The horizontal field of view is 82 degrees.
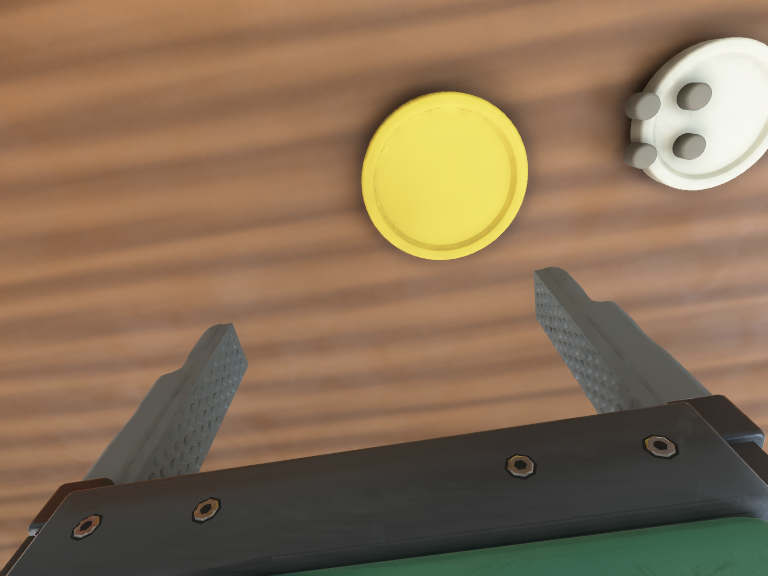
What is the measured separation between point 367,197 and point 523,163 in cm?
7.0

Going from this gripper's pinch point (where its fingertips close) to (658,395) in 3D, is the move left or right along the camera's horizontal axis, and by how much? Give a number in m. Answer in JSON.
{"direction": "right", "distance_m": 0.057}

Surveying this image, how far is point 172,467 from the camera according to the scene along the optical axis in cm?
11.3

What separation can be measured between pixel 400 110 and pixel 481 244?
0.233 ft

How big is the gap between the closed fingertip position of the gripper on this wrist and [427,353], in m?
0.090

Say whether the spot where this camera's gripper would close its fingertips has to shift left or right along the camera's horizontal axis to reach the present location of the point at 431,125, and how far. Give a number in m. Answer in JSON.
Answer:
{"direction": "right", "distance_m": 0.020}

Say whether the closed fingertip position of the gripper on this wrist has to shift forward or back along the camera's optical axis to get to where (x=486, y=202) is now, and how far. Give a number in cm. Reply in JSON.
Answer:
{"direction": "forward", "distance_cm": 3.7}

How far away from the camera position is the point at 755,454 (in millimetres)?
76

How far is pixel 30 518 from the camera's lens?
305 millimetres

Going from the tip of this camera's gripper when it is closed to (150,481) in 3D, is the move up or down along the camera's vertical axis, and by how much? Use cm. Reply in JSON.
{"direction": "down", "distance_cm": 2.3}

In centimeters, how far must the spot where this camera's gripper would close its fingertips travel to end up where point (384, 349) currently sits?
8.5

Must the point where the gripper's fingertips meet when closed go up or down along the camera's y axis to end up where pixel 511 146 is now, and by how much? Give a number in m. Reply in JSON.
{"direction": "up", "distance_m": 0.073}

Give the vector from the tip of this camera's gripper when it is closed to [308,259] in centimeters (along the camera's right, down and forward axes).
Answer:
(-3.8, -2.6, 5.9)

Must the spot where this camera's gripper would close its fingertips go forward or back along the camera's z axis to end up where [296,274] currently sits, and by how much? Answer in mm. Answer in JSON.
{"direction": "forward", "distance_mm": 63}

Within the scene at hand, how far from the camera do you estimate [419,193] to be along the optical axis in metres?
0.200

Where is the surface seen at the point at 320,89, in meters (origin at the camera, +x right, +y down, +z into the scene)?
(-0.027, -0.086, 0.190)

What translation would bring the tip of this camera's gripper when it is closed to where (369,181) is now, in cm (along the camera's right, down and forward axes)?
(-0.6, -5.9, 3.1)

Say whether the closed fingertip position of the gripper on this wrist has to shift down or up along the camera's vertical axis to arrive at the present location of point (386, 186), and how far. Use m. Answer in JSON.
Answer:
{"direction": "up", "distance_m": 0.058}

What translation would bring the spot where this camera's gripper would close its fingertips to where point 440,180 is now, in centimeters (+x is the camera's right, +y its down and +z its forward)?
(2.5, -6.0, 3.3)

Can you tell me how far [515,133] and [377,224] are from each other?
0.071 meters
